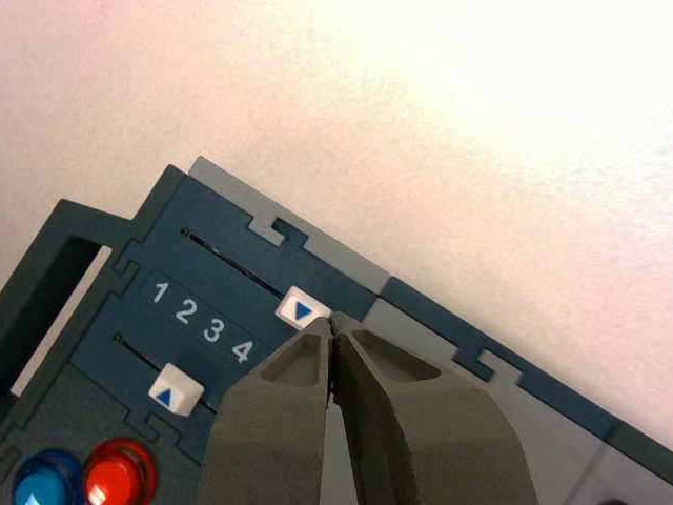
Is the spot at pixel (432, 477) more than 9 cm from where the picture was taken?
no
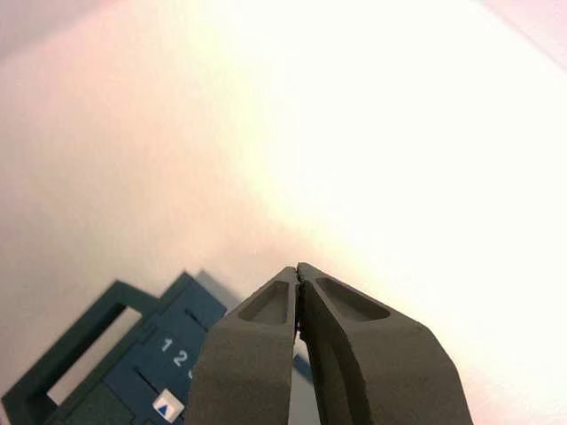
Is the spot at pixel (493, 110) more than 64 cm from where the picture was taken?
no
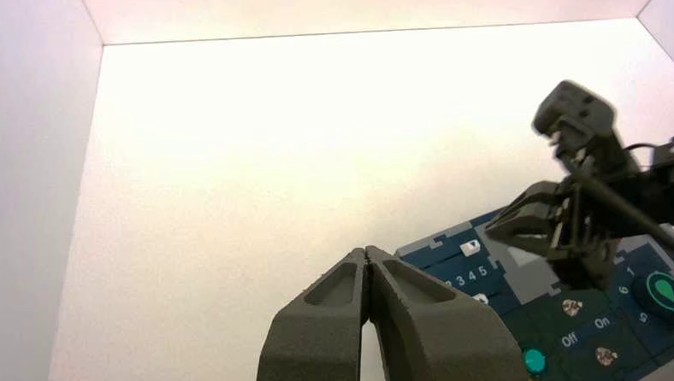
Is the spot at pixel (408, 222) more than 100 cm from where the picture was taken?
no
